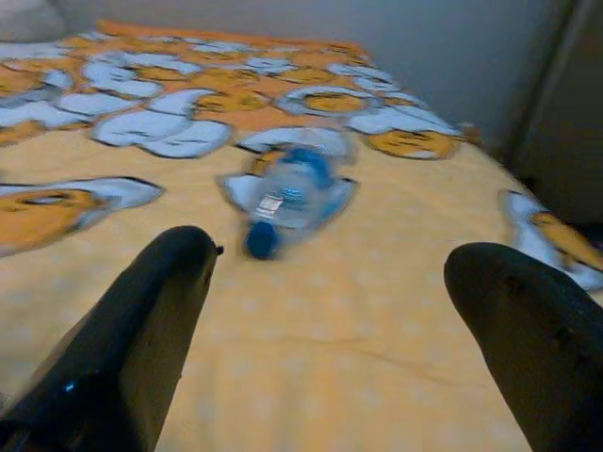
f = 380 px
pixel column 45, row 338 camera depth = 22.7 cm.
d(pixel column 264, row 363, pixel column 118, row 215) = 19.5 cm.
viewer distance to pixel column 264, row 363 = 22.8 cm.
